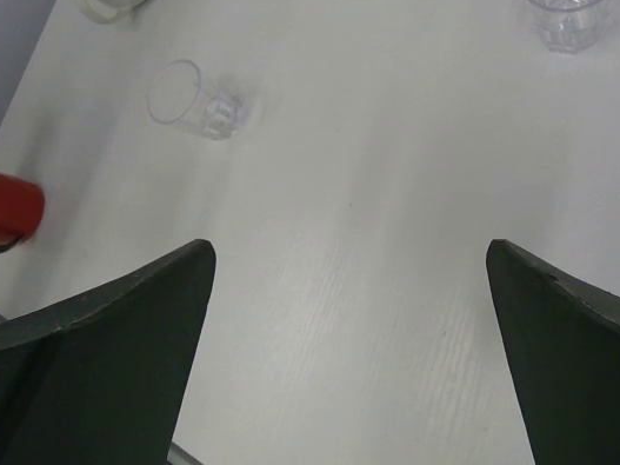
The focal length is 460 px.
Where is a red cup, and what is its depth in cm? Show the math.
Location: (14, 200)
Edge pixels: (14, 178), (14, 244)
Size in pixels = 244 - 178 = 66 px
Physical size: about 7.8 cm
Distance = focal length * physical size / size in pixels = 460 * 7.8 / 66 = 54.4 cm
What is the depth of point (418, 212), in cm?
37.0
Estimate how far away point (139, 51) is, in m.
0.566
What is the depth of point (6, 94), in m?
0.693
